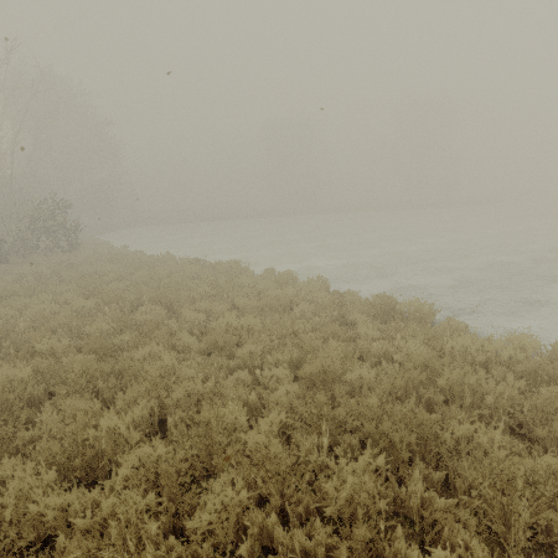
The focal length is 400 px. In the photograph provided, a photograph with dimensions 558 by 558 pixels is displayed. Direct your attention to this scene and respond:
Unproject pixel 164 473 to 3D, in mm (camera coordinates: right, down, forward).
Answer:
(-1114, 1892, 3763)

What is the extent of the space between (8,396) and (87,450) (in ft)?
7.08

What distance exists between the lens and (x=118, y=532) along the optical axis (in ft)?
10.4

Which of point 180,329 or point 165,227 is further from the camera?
point 165,227

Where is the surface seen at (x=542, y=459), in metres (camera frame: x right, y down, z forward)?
(2.18, 1.50, 3.20)

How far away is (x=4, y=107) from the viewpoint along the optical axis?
21403mm

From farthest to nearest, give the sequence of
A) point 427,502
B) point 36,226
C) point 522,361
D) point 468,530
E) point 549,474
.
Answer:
point 36,226, point 522,361, point 549,474, point 427,502, point 468,530

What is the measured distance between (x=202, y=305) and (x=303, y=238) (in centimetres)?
2219

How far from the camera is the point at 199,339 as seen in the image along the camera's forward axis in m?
8.42

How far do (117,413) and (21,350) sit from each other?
2974 mm

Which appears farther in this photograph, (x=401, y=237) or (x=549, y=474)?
(x=401, y=237)

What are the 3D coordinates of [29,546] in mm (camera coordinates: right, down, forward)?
(-2316, 2482, 3560)

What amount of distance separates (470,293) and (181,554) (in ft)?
34.7

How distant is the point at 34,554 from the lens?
340cm

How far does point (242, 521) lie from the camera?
3386mm

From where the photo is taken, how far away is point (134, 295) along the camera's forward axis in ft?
37.9

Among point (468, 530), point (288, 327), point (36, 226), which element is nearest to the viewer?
point (468, 530)

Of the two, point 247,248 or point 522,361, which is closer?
point 522,361

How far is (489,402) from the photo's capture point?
4938 millimetres
